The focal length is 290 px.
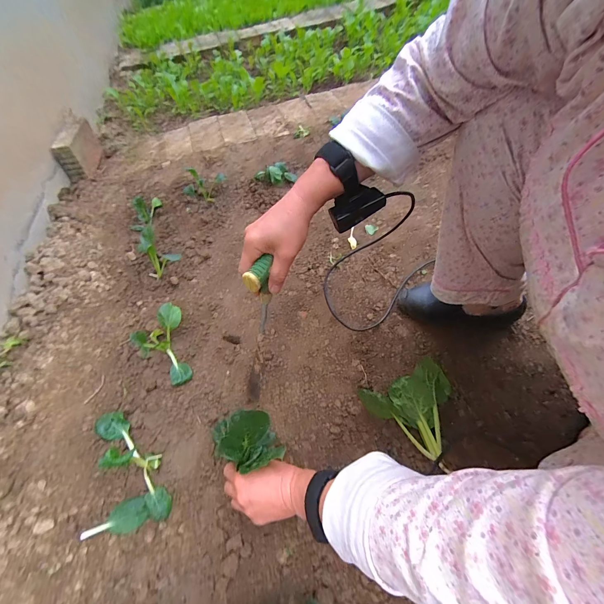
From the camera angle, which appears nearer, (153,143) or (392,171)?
(392,171)

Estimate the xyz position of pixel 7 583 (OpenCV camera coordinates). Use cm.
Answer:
(-36.9, 35.3, 36.5)

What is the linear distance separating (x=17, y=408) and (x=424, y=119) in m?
0.72

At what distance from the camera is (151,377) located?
58.2 centimetres

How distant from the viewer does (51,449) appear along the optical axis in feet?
1.55

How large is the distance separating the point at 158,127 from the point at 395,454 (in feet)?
4.44

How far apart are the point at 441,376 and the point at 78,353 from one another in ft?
2.22

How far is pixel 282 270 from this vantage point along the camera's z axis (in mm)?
363

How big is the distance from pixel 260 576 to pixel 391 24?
6.592ft

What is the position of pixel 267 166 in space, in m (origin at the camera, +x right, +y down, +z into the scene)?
(-0.099, -0.388, 0.835)

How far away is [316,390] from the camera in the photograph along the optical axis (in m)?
0.55

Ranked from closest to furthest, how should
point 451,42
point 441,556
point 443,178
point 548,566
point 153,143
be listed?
point 548,566 → point 441,556 → point 451,42 → point 443,178 → point 153,143

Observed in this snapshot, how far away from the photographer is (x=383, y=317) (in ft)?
2.05

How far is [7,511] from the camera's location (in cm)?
40.4

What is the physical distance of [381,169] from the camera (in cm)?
33.4

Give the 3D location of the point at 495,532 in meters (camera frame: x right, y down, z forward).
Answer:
(0.116, 0.138, 0.175)

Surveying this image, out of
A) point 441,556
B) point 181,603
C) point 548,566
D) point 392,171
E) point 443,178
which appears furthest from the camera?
point 443,178

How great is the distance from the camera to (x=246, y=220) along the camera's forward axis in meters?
0.81

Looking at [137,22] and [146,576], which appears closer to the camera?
[146,576]

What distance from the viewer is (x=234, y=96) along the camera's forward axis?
109.8 cm

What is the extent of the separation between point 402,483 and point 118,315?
0.63 m

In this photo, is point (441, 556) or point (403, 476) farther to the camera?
point (403, 476)

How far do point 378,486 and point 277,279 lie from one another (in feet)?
0.80
